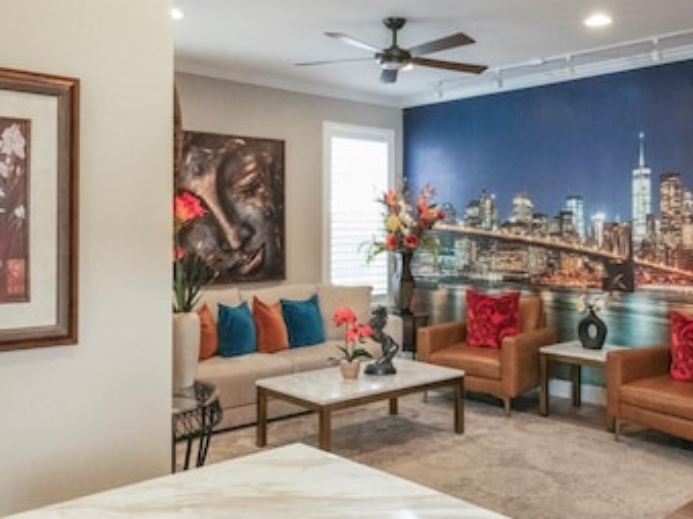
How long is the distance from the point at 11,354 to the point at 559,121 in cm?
500

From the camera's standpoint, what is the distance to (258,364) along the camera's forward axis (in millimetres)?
5137

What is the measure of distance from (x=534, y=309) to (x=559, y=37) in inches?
88.6

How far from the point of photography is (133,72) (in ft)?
6.93

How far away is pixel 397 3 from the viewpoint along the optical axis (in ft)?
13.3

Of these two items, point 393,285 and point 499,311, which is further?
point 393,285

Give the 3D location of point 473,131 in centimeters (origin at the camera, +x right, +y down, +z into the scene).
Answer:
(122, -122, 661)

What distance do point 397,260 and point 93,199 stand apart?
17.5 ft

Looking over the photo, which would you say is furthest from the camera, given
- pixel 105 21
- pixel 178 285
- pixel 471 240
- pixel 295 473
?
pixel 471 240

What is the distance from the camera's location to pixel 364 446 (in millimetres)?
4607

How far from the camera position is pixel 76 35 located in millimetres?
2007

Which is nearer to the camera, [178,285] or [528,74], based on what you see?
[178,285]

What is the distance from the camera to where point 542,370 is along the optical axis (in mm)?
5351

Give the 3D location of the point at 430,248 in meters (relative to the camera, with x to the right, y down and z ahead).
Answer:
(0.76, -0.10, 6.28)

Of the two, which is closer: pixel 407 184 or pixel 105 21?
pixel 105 21

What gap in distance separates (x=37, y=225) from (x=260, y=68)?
13.7ft

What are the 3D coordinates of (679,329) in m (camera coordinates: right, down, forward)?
(2.26, 0.48, 4.61)

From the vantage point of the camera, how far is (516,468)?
412 centimetres

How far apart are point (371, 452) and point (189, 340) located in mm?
2343

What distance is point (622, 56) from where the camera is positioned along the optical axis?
521cm

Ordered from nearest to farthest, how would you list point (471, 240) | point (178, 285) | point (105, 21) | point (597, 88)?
point (105, 21), point (178, 285), point (597, 88), point (471, 240)

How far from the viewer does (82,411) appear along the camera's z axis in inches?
81.8

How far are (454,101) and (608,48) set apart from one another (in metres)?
2.00
